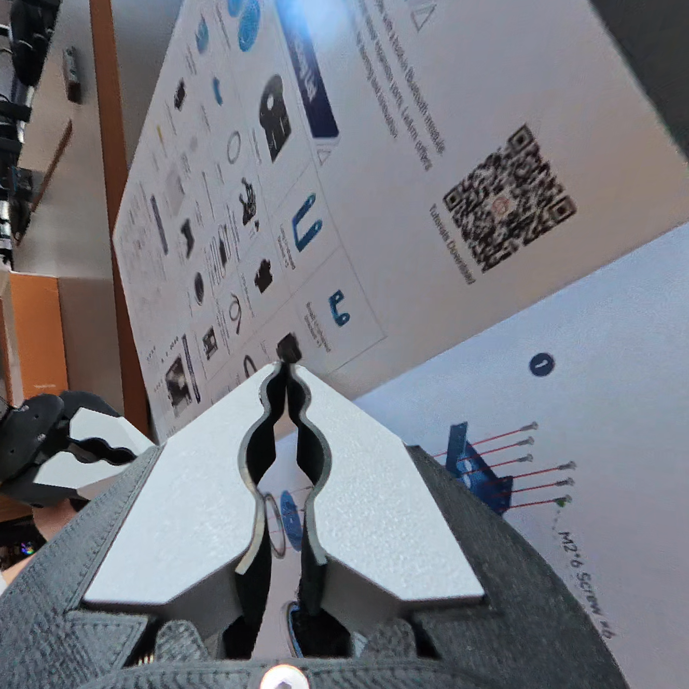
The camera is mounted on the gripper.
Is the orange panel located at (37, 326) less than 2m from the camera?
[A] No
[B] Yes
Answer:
[B] Yes
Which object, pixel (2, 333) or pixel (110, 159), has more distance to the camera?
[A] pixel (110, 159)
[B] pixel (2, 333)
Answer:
[B] pixel (2, 333)
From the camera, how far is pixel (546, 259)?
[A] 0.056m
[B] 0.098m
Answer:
[B] 0.098m
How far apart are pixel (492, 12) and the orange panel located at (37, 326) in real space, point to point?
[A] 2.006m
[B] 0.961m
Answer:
[B] 0.961m
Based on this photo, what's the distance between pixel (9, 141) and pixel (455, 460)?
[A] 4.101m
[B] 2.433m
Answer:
[A] 4.101m
